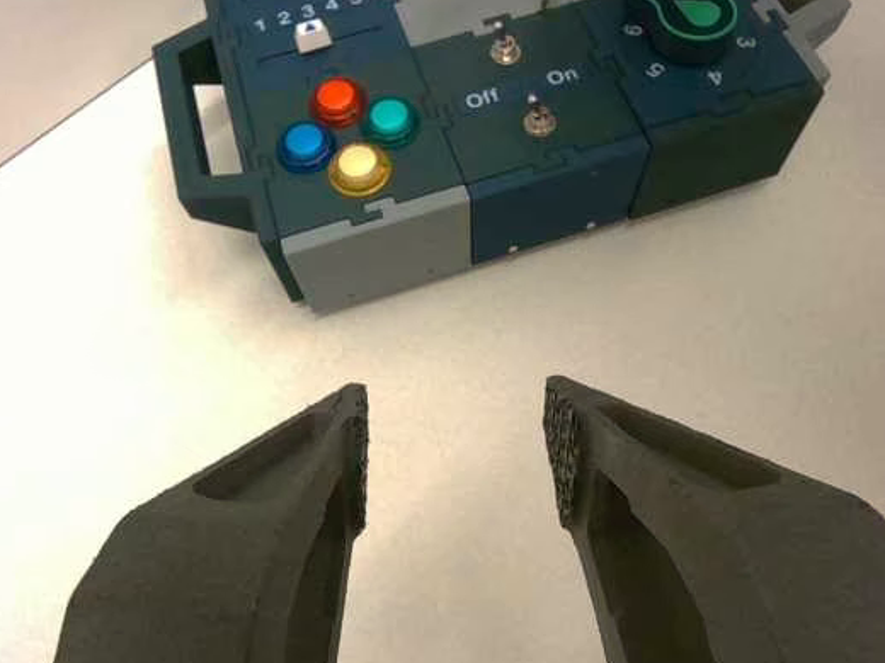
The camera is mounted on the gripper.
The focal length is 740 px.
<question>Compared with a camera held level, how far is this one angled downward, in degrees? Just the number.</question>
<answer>68</answer>
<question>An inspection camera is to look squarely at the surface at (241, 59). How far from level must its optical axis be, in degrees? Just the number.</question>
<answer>90</answer>
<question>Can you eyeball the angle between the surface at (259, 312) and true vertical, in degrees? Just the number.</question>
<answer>90</answer>
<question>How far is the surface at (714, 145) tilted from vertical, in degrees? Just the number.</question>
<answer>5</answer>
